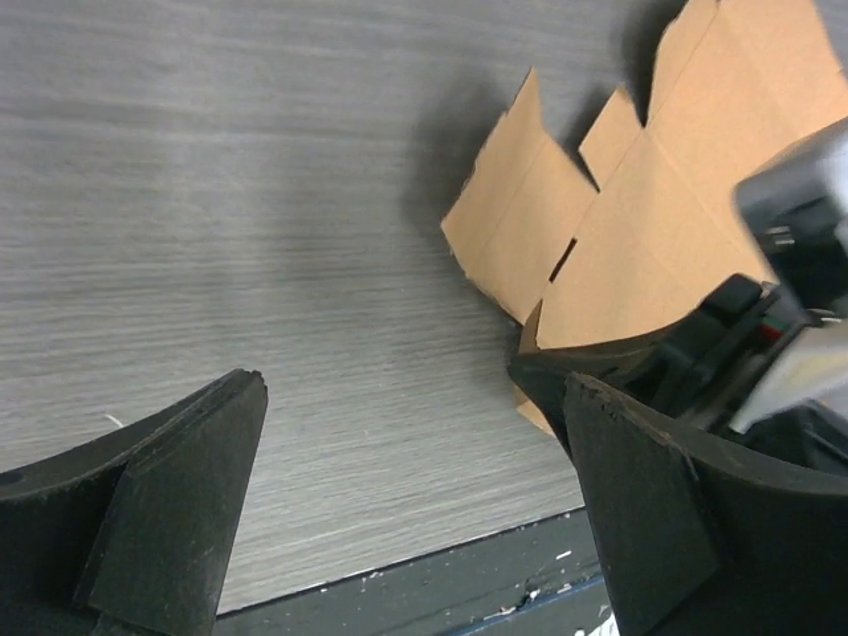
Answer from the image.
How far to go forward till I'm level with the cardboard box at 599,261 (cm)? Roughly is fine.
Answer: 15
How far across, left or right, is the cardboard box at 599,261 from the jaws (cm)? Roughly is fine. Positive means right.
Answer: +11
